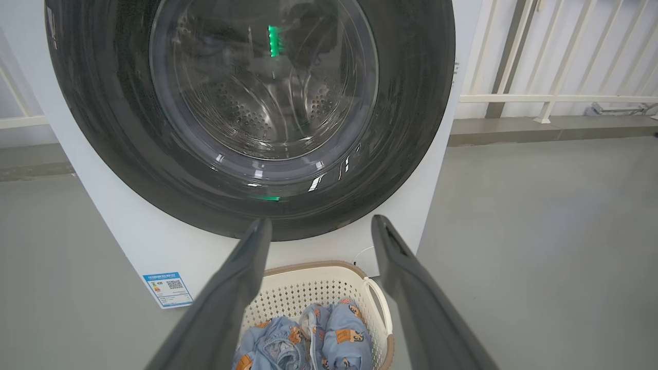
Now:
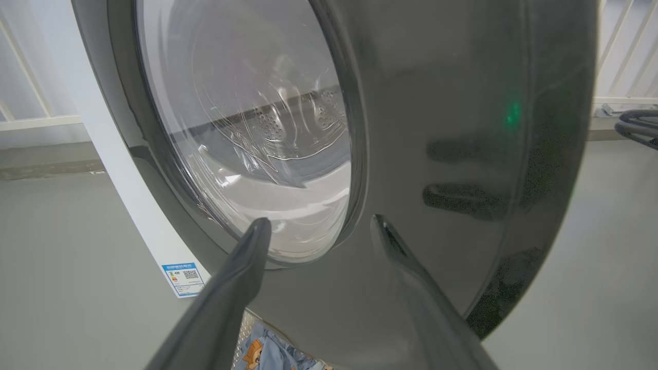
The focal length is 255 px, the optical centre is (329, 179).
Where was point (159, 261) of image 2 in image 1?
[139, 271]
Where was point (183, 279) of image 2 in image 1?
[166, 290]
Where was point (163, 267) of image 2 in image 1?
[145, 277]
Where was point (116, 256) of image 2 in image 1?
[97, 263]
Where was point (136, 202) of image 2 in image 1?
[111, 209]
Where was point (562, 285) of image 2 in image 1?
[560, 287]
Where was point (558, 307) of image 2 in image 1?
[556, 310]
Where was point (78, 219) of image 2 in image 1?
[57, 224]
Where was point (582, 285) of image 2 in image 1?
[580, 287]
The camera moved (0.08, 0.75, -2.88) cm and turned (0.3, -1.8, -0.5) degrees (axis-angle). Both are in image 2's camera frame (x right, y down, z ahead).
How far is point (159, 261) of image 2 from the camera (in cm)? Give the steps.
Match in image 1: (139, 271)
Lens distortion: small
With the camera's turn undone = (139, 271) rotated by (-0.3, 1.8, 0.5) degrees = (150, 269)
Disparity in x = 150 - 159 = -9 px, too small to triangulate
Depth by eye ≈ 50.1 cm
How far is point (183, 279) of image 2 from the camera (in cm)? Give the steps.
Match in image 1: (166, 290)
Lens distortion: small
With the camera's turn undone = (166, 290) rotated by (-0.3, 1.8, 0.5) degrees = (176, 288)
Disparity in y = 288 - 279 = 9 px, too small to triangulate
Depth by eye ≈ 53.5 cm
